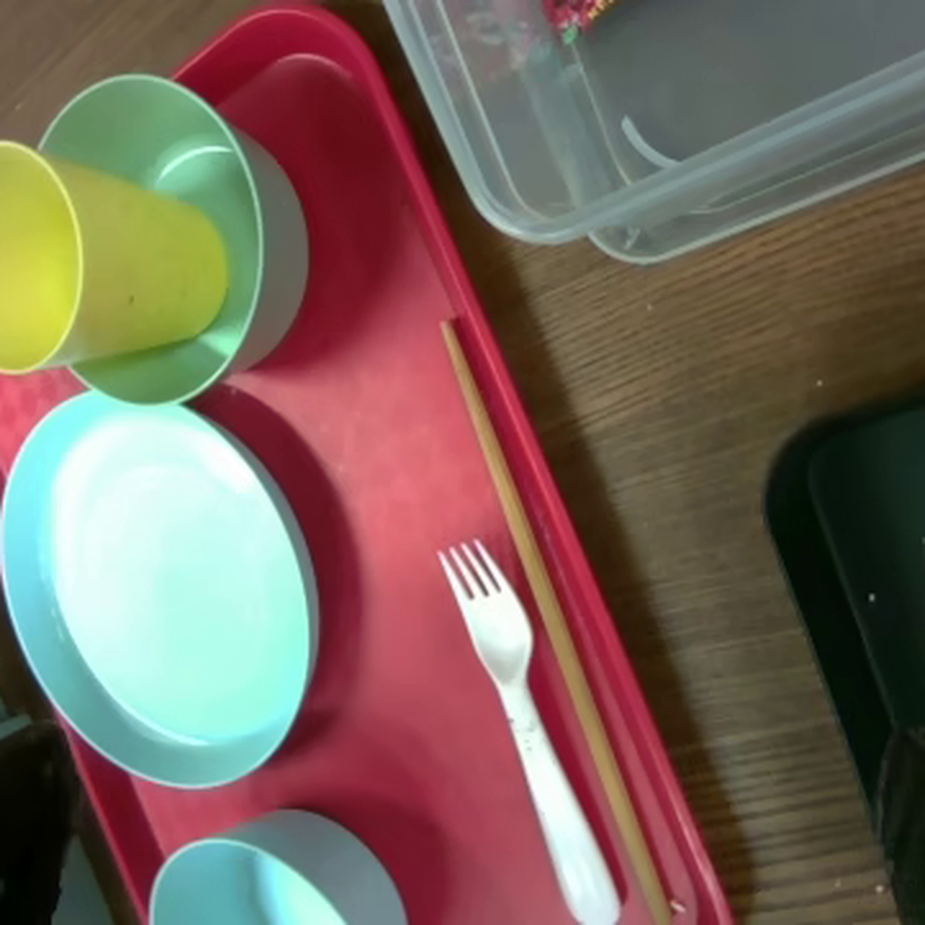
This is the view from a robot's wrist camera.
From fingertips to the light blue bowl at 309,882, what's the distance?
(A) 418mm
(B) 184mm
(C) 122mm
(D) 278mm
=> (D)
Could you tell me how far to the left or right the yellow cup is from the fingers?
(A) right: 126mm
(B) left: 126mm
=> (B)
State the up/down offset of the yellow cup from the gripper's pointing line in the gripper's own frame. Roughly is fine.
=> up: 19mm
